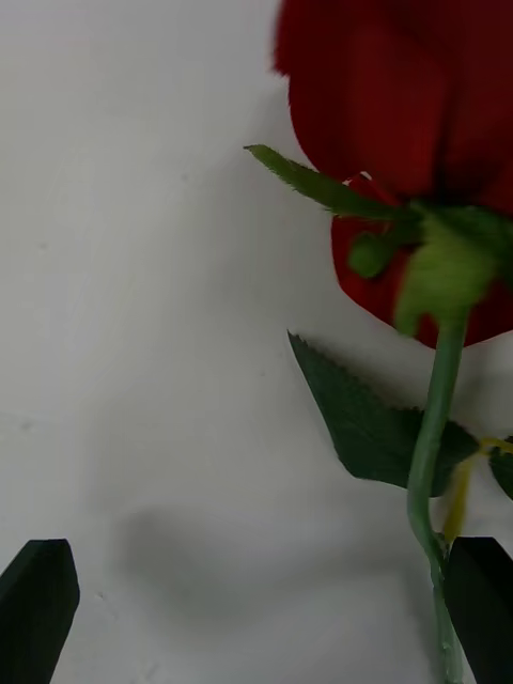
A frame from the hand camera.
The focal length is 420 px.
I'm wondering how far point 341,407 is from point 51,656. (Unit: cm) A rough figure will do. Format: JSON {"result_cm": 8}
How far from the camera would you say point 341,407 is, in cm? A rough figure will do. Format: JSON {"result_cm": 11}
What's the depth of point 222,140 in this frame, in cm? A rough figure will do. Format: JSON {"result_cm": 11}
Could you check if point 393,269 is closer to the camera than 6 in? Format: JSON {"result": true}
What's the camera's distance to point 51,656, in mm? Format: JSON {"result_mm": 85}
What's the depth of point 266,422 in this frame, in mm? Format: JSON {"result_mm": 112}
